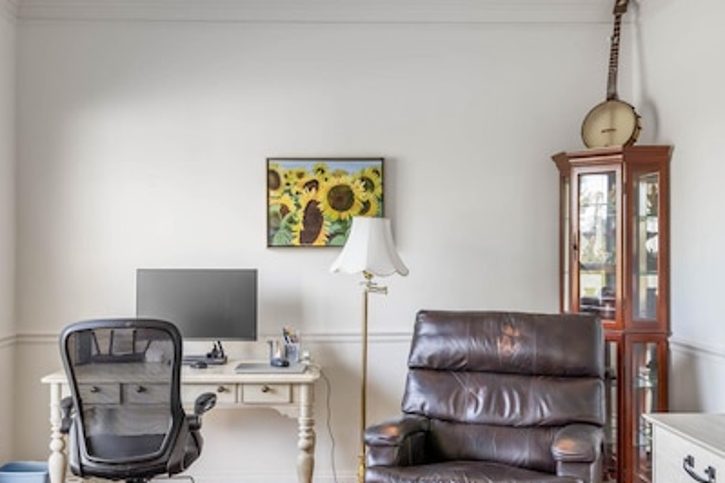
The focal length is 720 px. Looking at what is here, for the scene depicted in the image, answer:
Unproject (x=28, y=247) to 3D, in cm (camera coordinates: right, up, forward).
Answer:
(-185, -4, 392)

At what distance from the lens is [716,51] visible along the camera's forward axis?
3364 mm

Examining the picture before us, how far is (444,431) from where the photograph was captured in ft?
10.2

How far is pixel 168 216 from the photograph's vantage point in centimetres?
397

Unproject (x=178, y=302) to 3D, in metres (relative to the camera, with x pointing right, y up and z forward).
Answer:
(-0.95, -0.32, 3.67)

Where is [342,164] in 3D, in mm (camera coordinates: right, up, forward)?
(-113, 422, 4005)

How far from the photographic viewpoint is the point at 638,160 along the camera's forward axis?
3729mm

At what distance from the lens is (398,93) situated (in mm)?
4080

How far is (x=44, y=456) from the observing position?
3.84 metres

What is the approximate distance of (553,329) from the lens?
315 centimetres

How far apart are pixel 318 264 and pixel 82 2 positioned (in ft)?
6.35

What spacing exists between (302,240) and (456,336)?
45.4 inches

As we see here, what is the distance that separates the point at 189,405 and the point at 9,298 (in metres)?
1.23

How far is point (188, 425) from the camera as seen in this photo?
2891 mm

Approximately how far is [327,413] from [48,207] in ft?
6.32

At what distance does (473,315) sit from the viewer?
327cm

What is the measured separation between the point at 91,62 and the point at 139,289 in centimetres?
133

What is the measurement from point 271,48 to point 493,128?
4.30 ft
